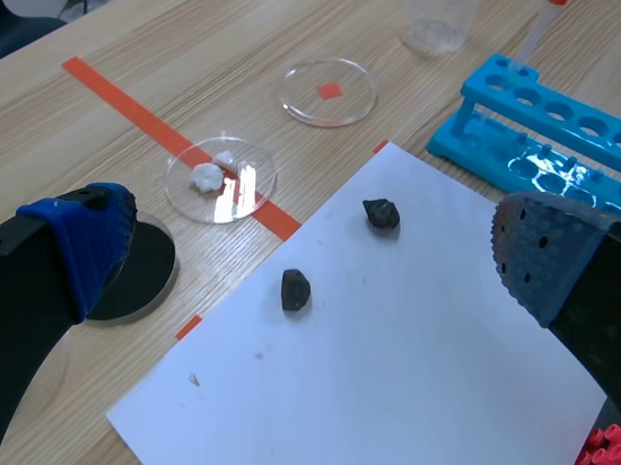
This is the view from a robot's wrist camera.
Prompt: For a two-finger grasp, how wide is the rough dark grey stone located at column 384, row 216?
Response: Best guess: 2.3 centimetres.

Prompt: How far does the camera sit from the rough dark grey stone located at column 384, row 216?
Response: Estimated at 32.2 centimetres.

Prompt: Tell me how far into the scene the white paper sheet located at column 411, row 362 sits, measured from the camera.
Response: Its depth is about 27.8 centimetres.

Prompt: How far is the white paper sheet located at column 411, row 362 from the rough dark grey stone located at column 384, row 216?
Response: The distance is about 10.2 centimetres.

